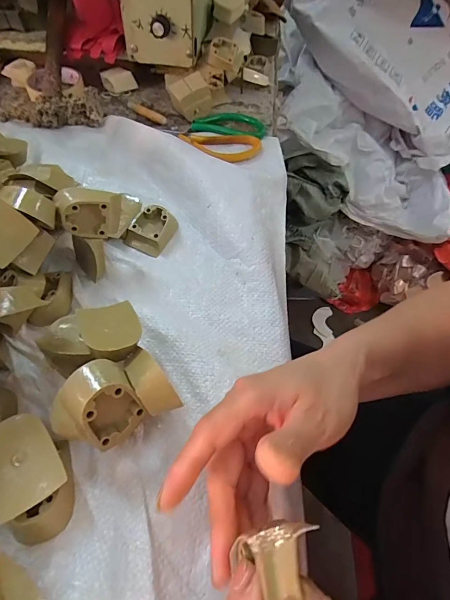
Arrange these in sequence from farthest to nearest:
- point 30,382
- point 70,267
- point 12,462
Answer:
point 70,267 > point 30,382 > point 12,462

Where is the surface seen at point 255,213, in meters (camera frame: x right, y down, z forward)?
(0.032, -0.095, 0.390)

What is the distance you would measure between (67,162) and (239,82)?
1.026 ft

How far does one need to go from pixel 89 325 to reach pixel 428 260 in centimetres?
110.4

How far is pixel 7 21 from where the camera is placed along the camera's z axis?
1.751 feet

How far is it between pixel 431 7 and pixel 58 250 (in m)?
1.18

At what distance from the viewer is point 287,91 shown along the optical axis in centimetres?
101.1

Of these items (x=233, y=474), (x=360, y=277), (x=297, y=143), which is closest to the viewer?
(x=233, y=474)

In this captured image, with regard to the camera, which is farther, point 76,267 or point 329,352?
point 76,267

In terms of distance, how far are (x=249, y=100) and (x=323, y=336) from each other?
2.588 ft

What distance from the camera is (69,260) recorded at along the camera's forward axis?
35.3 centimetres

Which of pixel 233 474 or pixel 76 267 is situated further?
pixel 76 267

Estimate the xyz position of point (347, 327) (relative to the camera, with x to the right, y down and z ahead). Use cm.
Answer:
(39.5, 8.7, 120.2)

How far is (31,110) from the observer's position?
47.3cm

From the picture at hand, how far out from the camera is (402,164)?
3.538 feet

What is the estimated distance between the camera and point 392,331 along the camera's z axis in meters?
0.27

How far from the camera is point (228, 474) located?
0.652 ft

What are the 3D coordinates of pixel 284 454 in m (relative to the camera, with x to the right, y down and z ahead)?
(0.026, 0.067, 0.163)

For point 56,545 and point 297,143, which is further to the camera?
point 297,143

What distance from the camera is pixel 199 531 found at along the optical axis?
0.23m

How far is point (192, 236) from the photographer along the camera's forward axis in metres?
0.38

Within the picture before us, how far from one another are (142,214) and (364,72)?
862mm

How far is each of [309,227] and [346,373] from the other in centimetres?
82.1
